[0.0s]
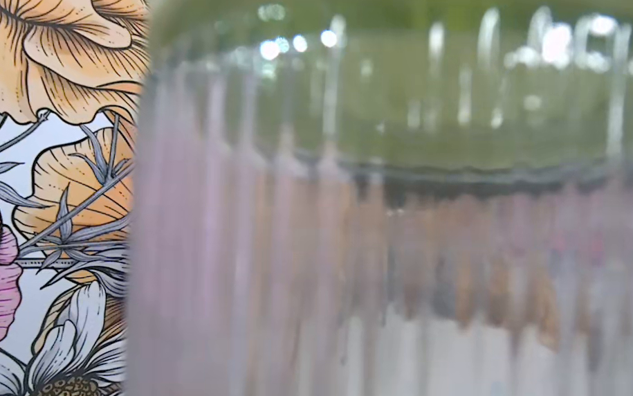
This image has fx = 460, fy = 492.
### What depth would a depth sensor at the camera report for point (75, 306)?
approx. 0.526 m

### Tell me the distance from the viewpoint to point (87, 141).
approx. 0.530 m

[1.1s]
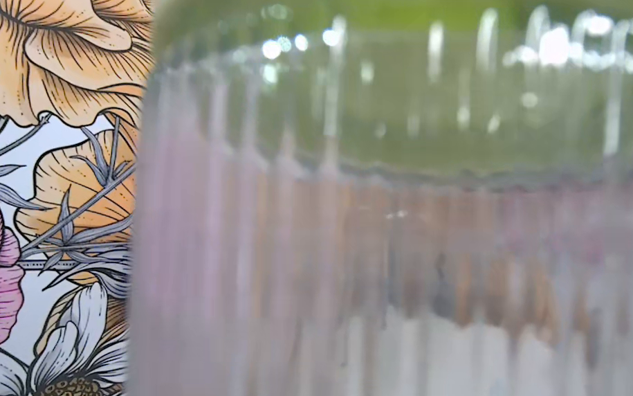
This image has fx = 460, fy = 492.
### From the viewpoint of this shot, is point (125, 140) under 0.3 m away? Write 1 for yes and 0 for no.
0

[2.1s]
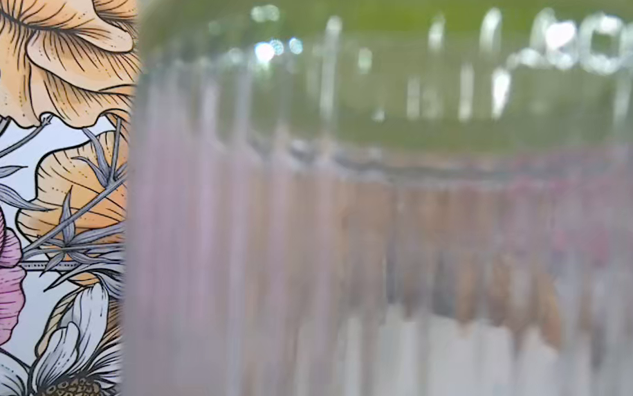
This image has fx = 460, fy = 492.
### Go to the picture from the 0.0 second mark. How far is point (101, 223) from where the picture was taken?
approx. 0.539 m

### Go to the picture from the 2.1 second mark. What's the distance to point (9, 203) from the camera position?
approx. 0.489 m

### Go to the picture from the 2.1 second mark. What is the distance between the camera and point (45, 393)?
approx. 0.508 m

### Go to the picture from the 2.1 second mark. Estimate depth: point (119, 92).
approx. 0.548 m

